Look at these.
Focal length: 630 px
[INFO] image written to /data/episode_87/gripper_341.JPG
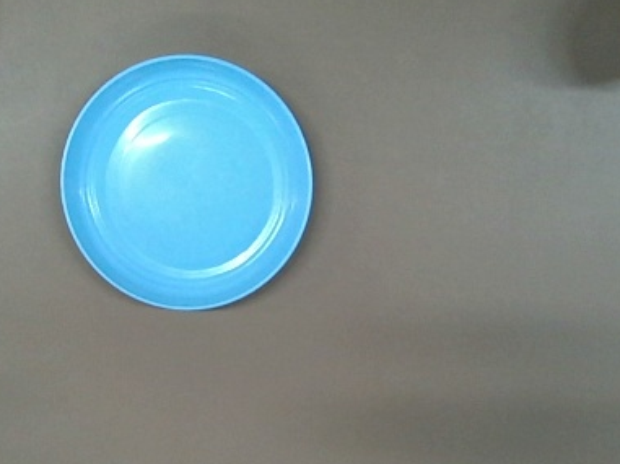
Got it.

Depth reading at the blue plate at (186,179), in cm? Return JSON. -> {"value_cm": 51}
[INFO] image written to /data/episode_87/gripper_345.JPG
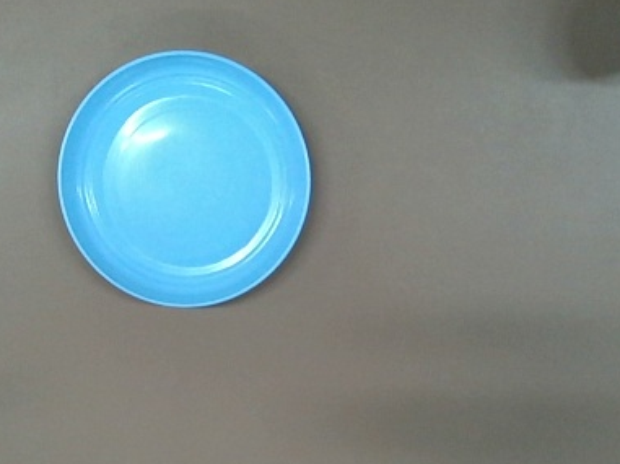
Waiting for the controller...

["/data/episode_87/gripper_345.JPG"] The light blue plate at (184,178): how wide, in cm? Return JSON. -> {"value_cm": 20}
